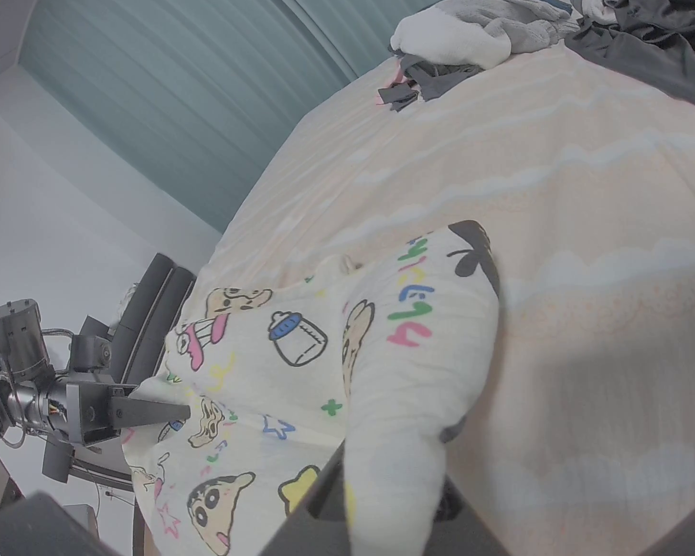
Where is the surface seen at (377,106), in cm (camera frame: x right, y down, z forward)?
(4.8, -31.7, 40.7)

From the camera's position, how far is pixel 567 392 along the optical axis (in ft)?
0.183

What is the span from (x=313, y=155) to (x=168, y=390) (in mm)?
440

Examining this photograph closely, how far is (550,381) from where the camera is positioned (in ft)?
0.201

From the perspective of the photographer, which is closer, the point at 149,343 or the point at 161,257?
the point at 149,343

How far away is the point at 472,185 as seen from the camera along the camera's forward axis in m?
0.143

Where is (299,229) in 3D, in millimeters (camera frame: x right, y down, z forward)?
(-53, -54, 270)

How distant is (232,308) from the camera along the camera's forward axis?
16.8cm

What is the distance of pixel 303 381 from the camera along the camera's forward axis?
0.103m

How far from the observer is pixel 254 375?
109 millimetres

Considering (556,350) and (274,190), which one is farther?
(274,190)

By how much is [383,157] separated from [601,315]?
0.777 feet

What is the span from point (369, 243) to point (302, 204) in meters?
0.169

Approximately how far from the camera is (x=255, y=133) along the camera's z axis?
4.743 ft

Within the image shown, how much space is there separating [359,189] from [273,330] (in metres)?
0.165

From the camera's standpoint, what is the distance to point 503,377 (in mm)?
73

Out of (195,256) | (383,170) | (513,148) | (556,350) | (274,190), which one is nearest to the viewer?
(556,350)

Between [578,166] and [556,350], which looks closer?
[556,350]

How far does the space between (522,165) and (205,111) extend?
1.837 metres

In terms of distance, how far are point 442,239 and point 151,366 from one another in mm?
1929

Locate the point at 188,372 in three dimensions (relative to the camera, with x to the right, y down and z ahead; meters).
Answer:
(-0.093, 0.053, 0.125)

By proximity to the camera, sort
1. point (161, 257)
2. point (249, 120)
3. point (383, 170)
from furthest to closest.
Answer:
1. point (161, 257)
2. point (249, 120)
3. point (383, 170)

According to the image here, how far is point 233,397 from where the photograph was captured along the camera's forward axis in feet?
0.368
